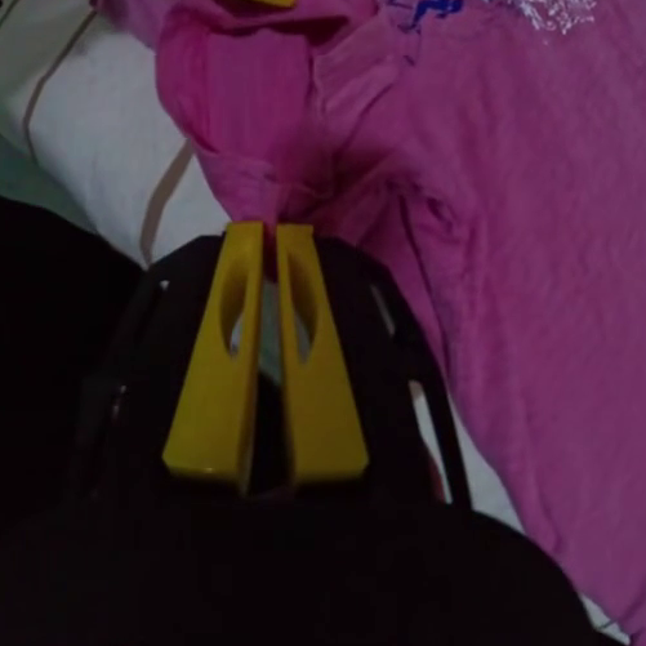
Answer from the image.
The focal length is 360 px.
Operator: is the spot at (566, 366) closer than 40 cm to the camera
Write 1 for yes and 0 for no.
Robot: 1
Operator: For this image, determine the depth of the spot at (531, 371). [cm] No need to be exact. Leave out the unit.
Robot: 22
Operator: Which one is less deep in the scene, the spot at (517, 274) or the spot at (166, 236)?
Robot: spot at (517, 274)
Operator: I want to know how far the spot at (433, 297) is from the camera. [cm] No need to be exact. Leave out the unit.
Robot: 22
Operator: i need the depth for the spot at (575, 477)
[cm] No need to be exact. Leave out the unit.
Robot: 22
